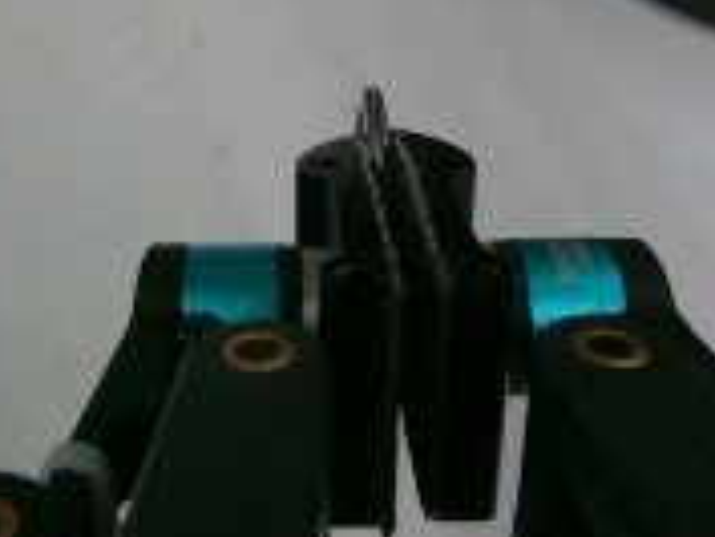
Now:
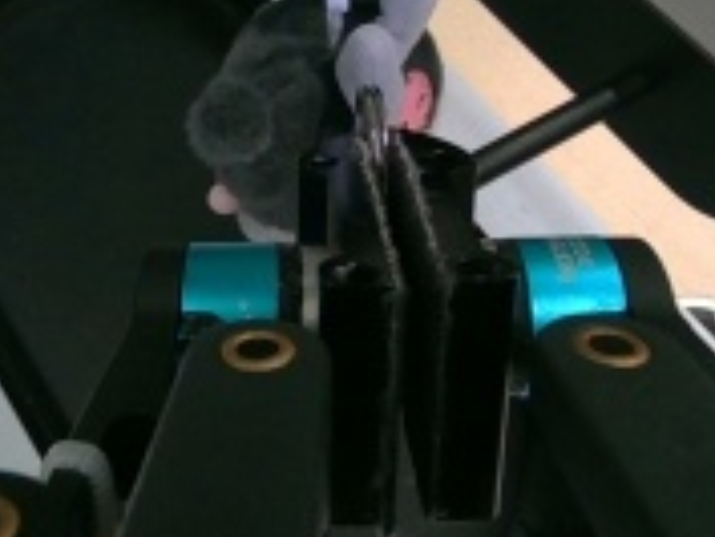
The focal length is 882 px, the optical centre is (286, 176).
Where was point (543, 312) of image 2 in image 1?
on the gripper
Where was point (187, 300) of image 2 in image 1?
on the gripper
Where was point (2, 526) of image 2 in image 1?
on the gripper
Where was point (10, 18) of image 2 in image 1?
out of view
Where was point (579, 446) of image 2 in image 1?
on the gripper
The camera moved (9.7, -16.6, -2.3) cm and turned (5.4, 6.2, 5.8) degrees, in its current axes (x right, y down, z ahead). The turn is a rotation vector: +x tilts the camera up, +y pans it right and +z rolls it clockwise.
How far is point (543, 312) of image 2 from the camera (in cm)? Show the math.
In image 1: it moves with the camera, so can't triangulate
Depth ≈ 8.1 cm
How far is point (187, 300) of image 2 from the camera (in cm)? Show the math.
In image 1: it moves with the camera, so can't triangulate
Depth ≈ 8.6 cm
